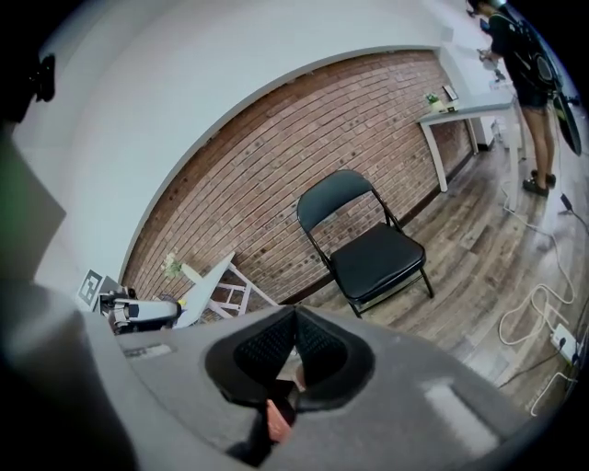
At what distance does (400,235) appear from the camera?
0.587 m

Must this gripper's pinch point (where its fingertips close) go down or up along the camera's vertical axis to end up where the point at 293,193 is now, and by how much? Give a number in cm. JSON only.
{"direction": "up", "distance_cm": 33.6}

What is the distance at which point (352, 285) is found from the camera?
562 mm

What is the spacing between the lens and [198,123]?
0.563 metres

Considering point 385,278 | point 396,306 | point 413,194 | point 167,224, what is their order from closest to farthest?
point 385,278 < point 396,306 < point 167,224 < point 413,194

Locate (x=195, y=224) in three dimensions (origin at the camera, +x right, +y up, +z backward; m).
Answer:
(-0.746, 0.082, -0.902)

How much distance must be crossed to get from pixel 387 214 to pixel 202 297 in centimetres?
108.5

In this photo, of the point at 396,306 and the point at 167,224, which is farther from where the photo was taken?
the point at 167,224

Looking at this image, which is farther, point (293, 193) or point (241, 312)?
point (293, 193)

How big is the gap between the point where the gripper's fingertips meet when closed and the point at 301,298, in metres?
1.241

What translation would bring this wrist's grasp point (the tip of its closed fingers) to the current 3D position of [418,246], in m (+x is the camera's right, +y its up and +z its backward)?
(0.514, 0.007, -0.369)

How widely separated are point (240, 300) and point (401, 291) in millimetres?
1258

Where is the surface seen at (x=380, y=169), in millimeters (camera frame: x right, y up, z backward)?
(634, 502, -909)

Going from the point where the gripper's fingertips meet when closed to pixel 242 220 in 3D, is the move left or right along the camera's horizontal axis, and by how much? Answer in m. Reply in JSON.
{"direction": "left", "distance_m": 0.370}

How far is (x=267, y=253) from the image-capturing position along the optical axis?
3.434 ft

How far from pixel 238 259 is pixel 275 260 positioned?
290mm

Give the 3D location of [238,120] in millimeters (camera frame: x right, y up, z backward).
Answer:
(-365, 728, -700)

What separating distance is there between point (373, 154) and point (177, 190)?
1.440 metres

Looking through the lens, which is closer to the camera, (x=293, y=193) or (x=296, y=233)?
(x=293, y=193)

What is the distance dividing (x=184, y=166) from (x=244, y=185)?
0.462 m

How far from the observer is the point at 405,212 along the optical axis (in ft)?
3.496

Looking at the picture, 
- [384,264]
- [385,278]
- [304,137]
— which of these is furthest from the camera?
[304,137]

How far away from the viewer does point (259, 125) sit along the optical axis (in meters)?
0.730

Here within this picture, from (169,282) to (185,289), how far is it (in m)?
0.180

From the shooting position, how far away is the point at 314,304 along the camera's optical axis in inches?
43.58

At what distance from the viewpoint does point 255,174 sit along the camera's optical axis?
2.753ft

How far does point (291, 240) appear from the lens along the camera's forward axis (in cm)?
103.1
